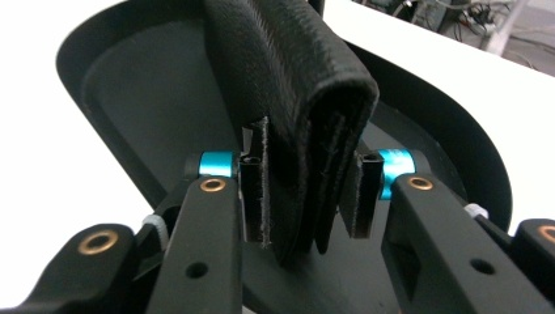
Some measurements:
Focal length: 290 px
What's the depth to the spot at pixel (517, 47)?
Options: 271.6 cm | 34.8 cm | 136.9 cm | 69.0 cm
136.9 cm
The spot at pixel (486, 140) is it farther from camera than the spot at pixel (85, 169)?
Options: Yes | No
No
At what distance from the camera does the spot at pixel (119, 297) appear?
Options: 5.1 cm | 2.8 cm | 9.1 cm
5.1 cm
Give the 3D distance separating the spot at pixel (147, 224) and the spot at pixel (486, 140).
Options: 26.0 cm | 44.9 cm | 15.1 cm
15.1 cm
